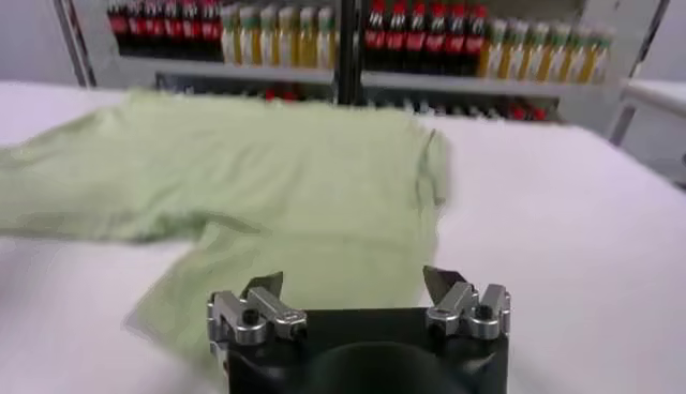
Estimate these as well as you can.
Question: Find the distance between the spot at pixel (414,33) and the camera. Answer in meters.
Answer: 1.21 metres

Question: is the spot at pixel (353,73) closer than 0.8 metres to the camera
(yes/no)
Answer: no

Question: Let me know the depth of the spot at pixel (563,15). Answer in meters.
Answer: 1.22 metres

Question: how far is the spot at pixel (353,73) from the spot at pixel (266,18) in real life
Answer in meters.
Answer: 0.36 metres

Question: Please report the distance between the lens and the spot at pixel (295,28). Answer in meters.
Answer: 1.26 metres

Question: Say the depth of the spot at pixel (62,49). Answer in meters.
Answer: 2.07 metres

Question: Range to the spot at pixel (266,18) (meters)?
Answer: 1.25 metres

